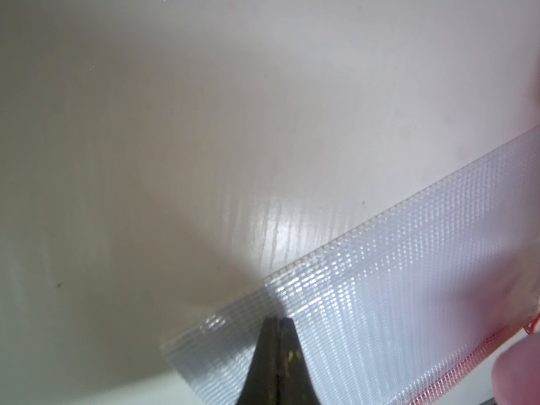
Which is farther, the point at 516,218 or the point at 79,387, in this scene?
the point at 516,218

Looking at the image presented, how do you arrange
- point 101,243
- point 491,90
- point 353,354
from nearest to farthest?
point 101,243
point 491,90
point 353,354

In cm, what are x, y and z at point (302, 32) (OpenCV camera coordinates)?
(0.9, -4.3, 6.1)

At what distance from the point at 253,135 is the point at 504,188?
0.14m

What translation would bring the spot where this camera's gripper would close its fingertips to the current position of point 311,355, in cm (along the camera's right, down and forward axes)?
(1.7, 2.1, 1.5)

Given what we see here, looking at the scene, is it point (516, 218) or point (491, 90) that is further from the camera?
point (516, 218)

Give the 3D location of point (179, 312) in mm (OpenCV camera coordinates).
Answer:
(-31, 36, 80)

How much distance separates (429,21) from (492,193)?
0.09 metres

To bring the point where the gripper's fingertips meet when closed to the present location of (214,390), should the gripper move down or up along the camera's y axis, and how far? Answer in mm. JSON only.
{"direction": "down", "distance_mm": 25}

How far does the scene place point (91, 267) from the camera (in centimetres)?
6.5

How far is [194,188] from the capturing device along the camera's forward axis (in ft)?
0.22

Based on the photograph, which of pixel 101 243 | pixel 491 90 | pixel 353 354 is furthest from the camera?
pixel 353 354

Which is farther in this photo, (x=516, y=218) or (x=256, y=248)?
(x=516, y=218)

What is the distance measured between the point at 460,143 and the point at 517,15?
0.04 metres

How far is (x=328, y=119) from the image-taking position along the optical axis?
72mm

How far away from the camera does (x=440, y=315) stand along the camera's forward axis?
13.6 cm

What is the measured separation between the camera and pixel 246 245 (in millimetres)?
79

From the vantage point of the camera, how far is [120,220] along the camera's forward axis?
0.06 m

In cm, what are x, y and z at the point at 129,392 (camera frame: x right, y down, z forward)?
(-5.1, 6.5, 8.5)

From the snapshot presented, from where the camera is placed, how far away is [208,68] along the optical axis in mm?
57

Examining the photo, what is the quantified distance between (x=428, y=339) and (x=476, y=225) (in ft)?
0.25

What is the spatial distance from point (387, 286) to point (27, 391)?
0.14 metres

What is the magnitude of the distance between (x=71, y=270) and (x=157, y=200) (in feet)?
0.10

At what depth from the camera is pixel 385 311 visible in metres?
0.12

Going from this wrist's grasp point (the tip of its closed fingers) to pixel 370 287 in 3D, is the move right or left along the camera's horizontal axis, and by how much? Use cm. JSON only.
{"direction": "right", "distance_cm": 4.5}

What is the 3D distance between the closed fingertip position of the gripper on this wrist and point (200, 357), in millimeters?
32

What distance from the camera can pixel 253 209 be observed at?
75 millimetres
